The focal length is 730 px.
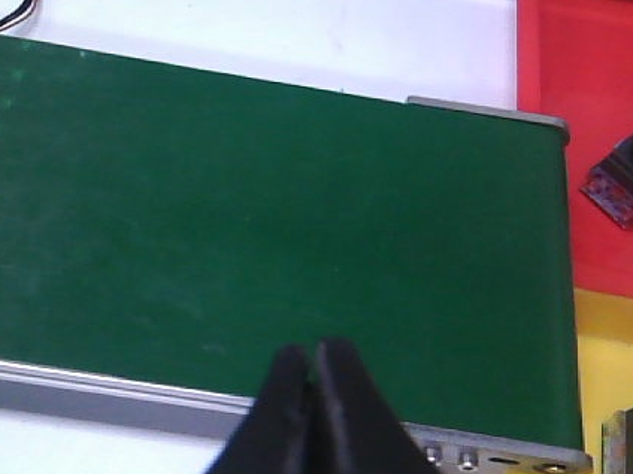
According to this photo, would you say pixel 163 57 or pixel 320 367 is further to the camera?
pixel 163 57

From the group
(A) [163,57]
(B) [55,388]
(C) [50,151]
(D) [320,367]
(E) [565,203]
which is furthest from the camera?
(A) [163,57]

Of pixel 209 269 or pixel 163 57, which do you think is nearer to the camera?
pixel 209 269

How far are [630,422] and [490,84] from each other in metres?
0.212

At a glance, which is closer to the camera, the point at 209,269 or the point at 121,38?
the point at 209,269

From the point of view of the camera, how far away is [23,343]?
10.72 inches

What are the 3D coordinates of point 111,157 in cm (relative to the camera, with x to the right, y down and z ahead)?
(-8.7, -3.4, 31.2)

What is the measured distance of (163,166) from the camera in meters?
0.312

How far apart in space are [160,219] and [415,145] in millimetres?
118

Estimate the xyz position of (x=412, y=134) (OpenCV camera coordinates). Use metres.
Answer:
(0.044, -0.047, 0.334)

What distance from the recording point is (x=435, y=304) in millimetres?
298

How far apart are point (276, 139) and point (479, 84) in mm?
175

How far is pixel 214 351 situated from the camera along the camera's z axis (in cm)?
27.9

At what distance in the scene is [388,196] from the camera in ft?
1.045

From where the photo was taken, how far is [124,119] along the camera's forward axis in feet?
1.052

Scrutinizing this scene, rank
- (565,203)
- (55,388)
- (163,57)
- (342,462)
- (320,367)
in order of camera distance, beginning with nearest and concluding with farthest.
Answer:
(342,462), (320,367), (55,388), (565,203), (163,57)

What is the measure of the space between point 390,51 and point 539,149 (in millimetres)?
144

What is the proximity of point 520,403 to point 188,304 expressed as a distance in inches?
5.18

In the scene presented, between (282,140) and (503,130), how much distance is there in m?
0.103

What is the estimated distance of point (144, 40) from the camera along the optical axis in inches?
16.90

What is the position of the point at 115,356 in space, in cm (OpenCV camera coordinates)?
(-7.4, 4.4, 27.4)

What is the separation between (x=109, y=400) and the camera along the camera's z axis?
11.19 inches

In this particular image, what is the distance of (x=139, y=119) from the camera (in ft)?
1.054
